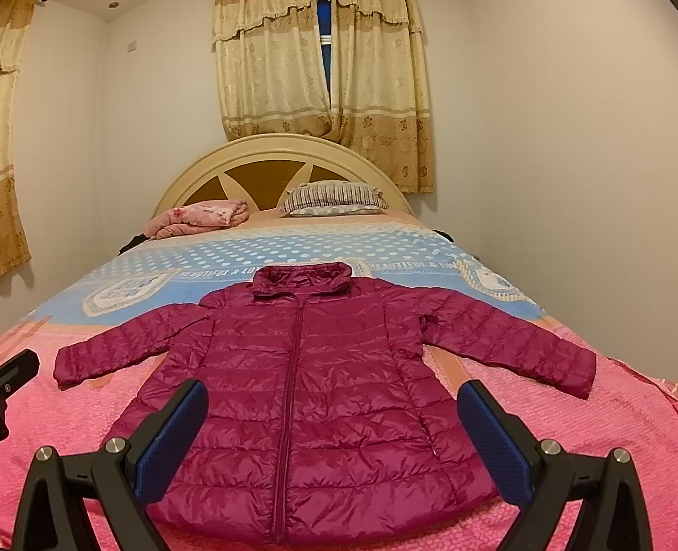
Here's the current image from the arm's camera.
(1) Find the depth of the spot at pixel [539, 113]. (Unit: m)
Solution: about 1.146 meters
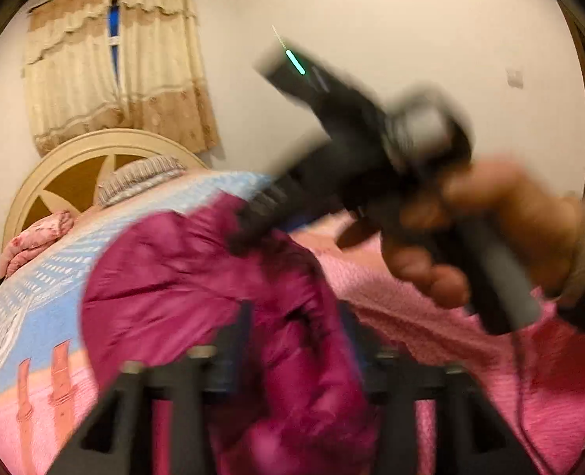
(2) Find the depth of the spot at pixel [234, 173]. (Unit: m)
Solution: about 1.117 meters
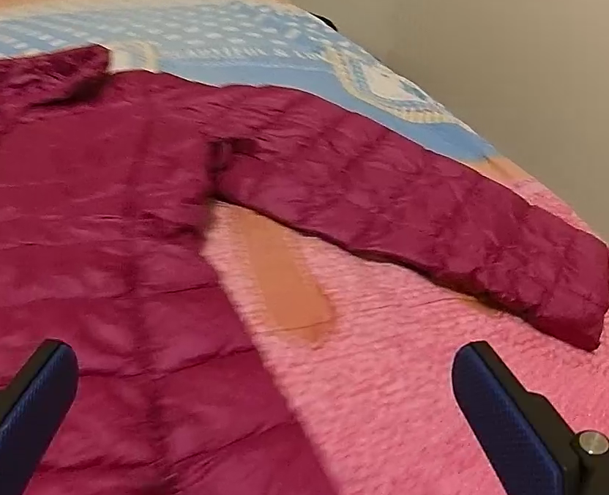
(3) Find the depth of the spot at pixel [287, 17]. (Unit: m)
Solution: about 0.896 meters
